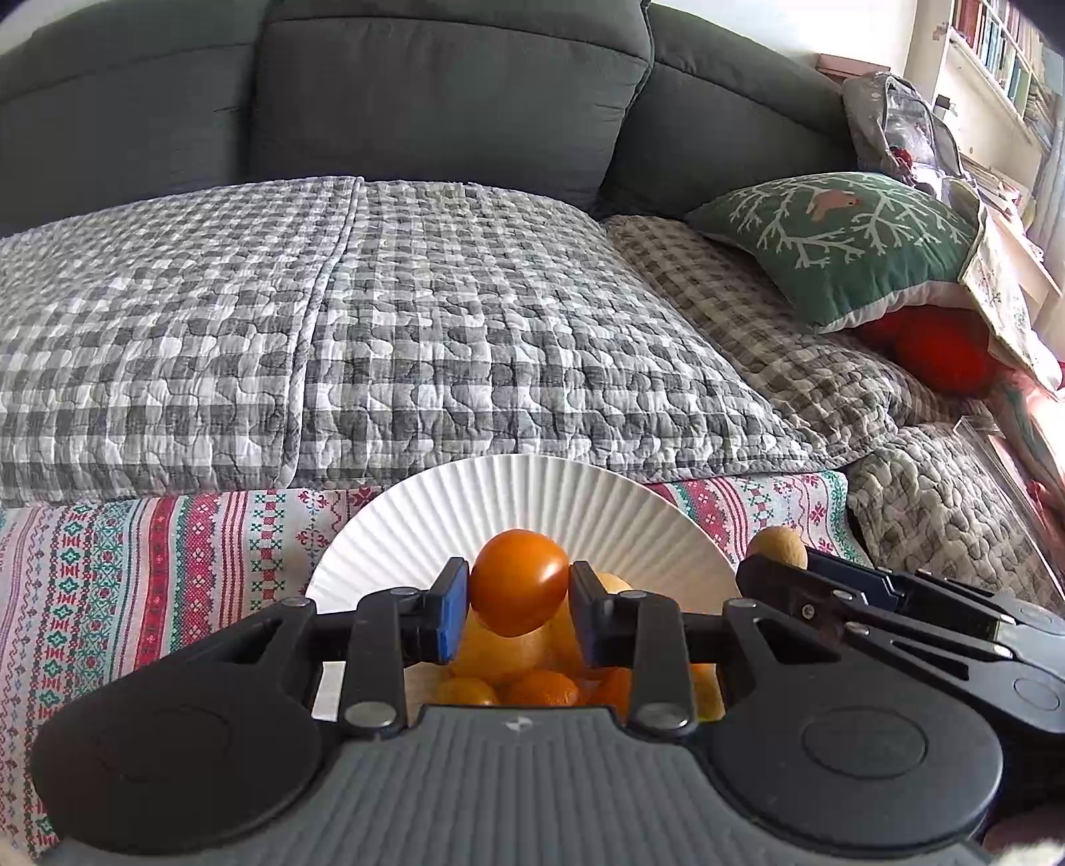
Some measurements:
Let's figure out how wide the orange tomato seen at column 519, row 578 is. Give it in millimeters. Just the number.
29

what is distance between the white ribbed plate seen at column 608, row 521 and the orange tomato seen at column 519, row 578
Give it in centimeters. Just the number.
13.3

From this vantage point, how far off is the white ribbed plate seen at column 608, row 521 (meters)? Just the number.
0.266

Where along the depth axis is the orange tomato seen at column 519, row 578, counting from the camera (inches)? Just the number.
5.6

